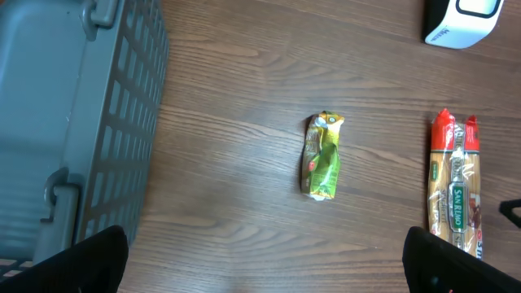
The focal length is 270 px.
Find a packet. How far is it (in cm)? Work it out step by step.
Position in the image: (321, 162)
Opposite edges: (317, 200), (325, 111)
Size in pixels = √((325 − 317)² + (200 − 111)²) = 89 px
Real size ≈ 13.6 cm
Distance from the camera = focal length × real size / size in pixels = 270 × 13.6 / 89 = 41.3 cm
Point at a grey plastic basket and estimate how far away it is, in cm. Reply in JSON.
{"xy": [76, 195], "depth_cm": 16.1}
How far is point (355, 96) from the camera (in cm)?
45.3
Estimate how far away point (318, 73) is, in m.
0.449
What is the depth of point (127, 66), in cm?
22.1
